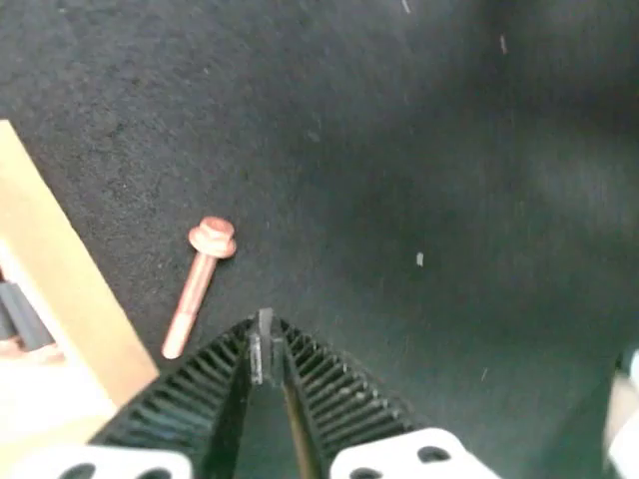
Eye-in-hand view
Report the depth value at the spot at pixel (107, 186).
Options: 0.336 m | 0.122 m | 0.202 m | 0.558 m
0.202 m
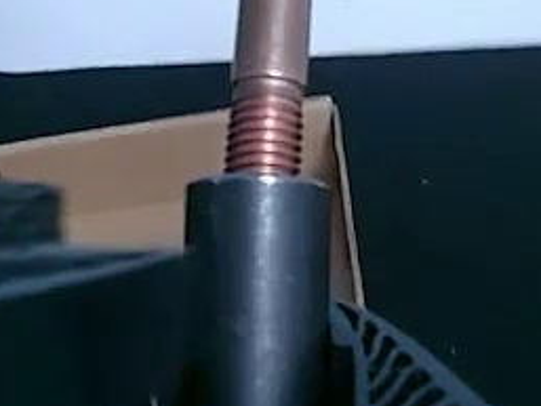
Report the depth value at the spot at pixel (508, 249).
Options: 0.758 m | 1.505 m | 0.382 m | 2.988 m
0.382 m
